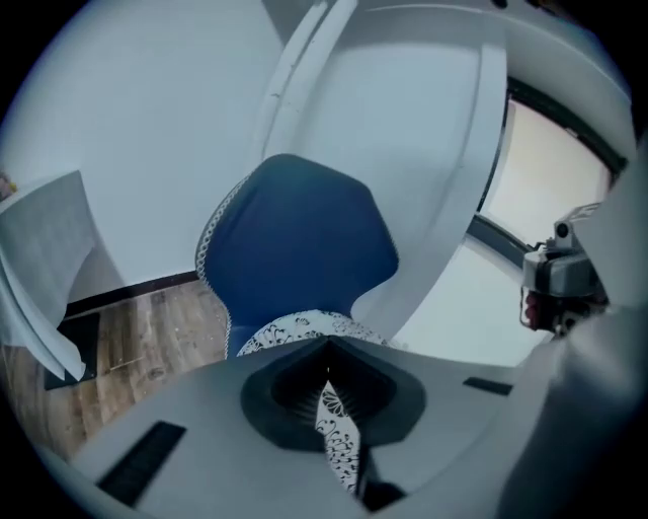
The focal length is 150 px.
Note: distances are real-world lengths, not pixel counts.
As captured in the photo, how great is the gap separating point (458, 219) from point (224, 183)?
3.582ft

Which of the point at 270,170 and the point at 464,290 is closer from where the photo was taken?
the point at 270,170

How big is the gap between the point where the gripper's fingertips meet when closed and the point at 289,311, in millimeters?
290

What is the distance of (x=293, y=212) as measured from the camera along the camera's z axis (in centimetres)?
27.9

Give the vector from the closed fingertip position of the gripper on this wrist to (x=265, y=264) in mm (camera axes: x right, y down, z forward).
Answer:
(-120, -46, 170)

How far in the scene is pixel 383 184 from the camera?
485 millimetres

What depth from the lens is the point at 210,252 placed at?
0.20 metres

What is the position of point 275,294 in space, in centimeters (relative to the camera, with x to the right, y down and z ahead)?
(-10.8, 7.6, 32.7)

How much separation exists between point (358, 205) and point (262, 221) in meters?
0.23

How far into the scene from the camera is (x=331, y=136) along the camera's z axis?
0.56 meters

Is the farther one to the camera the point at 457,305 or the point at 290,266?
the point at 457,305

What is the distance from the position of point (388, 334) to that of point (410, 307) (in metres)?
0.15

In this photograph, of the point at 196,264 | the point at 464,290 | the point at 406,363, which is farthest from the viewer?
the point at 464,290

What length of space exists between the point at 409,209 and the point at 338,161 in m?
0.34

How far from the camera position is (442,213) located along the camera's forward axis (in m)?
0.38

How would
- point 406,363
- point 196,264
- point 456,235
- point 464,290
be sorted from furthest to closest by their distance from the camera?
point 464,290, point 456,235, point 196,264, point 406,363

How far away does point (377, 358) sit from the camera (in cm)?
7.1

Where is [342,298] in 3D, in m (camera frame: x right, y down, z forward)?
(0.052, 0.111, 0.433)

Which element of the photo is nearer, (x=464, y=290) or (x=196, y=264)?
(x=196, y=264)

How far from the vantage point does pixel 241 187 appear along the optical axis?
22.0cm

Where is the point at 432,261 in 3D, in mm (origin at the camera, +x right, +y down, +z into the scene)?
(344, 2, 428)

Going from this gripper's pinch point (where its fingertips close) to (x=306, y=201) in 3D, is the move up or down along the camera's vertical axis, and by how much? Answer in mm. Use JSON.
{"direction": "up", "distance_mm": 170}

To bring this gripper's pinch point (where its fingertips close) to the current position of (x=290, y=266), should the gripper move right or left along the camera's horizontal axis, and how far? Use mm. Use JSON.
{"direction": "left", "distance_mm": 79}

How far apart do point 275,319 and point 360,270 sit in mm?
251

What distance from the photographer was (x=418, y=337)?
2.606 feet

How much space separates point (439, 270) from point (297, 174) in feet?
1.58

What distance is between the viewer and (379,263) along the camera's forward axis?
0.40m
